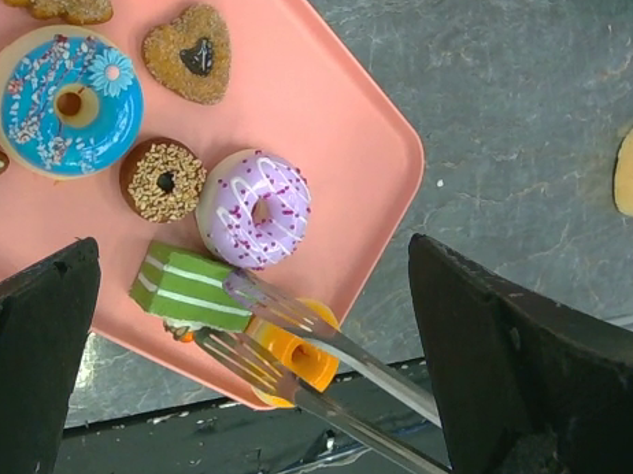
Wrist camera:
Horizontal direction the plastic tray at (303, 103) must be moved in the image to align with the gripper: left.
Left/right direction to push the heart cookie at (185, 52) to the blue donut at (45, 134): left.
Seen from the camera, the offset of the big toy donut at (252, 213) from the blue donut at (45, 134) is 0.087 meters right, 0.039 meters down and 0.090 meters forward.
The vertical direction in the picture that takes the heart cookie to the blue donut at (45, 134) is down.
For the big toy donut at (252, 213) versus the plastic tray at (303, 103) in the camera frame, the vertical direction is down.
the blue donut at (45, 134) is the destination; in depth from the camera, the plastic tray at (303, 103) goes closer
